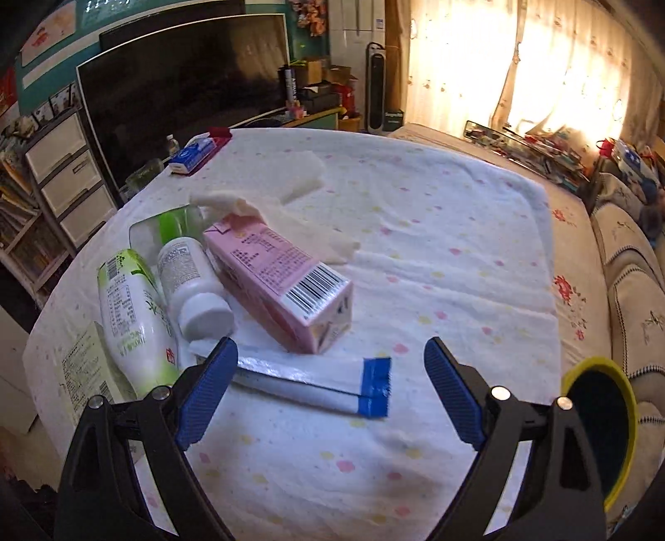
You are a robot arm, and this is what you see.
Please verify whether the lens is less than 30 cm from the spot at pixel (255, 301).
Yes.
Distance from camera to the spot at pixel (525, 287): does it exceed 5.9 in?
Yes.
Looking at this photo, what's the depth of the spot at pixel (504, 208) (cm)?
Around 26.2 cm.
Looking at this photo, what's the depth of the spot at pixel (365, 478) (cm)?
It's 11.3 cm away.
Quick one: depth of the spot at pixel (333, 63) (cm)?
About 176.4 cm.
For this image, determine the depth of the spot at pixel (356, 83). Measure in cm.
The depth is 182.9 cm.
